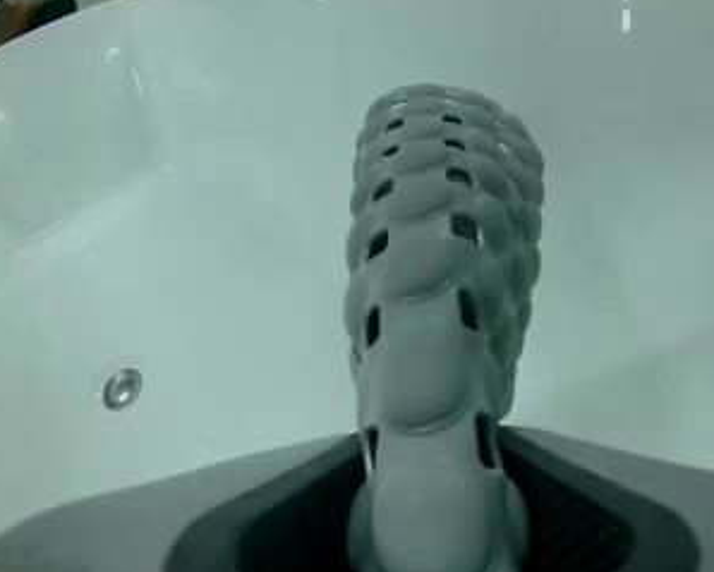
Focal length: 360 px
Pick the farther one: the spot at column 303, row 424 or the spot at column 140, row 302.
the spot at column 140, row 302
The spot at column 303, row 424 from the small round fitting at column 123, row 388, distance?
284 mm
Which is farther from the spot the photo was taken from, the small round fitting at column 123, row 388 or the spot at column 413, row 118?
the small round fitting at column 123, row 388
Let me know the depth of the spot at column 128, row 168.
837 mm
